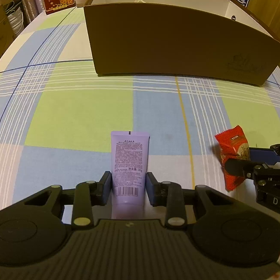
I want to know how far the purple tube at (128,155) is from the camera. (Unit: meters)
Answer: 0.160 meters.
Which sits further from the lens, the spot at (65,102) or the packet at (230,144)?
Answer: The spot at (65,102).
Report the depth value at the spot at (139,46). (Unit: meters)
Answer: 0.189 meters.
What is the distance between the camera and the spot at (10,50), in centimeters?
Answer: 26.9 centimeters.
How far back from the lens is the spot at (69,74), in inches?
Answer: 9.2 inches.
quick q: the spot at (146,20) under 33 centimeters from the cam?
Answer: Yes.
